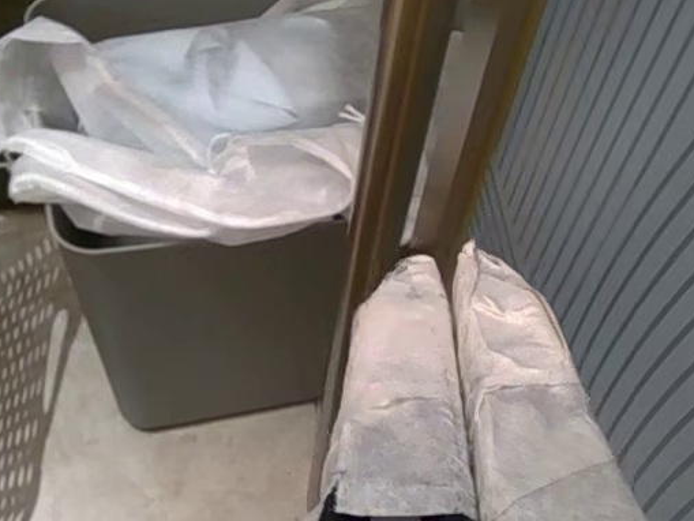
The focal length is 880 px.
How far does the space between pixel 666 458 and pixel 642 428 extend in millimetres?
16

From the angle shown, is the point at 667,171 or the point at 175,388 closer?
the point at 667,171

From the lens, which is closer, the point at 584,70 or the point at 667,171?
the point at 667,171

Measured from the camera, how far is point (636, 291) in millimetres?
319

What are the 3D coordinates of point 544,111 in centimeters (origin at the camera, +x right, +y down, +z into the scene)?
(8.5, -6.4, 38.1)

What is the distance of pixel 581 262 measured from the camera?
0.358 meters

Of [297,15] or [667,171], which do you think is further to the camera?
[297,15]

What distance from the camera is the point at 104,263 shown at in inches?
22.40

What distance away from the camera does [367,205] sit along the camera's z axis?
0.366 metres

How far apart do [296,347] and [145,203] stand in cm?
21.5

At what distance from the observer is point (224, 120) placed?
607 millimetres

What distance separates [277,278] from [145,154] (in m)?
0.125

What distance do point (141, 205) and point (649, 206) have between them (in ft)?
1.122

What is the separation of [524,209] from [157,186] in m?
0.243

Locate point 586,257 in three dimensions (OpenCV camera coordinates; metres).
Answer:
(0.096, -0.002, 0.352)

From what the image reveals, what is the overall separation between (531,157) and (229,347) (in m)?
0.360

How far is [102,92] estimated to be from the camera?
0.596m

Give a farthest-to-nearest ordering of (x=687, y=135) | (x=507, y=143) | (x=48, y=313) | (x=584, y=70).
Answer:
(x=48, y=313)
(x=507, y=143)
(x=584, y=70)
(x=687, y=135)

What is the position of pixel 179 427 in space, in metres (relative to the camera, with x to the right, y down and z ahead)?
(-0.153, 0.152, 0.799)

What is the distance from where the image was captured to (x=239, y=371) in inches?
28.78

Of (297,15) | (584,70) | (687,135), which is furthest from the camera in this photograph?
(297,15)

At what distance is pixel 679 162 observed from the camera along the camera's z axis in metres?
0.285

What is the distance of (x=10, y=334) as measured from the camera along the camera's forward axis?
2.755ft
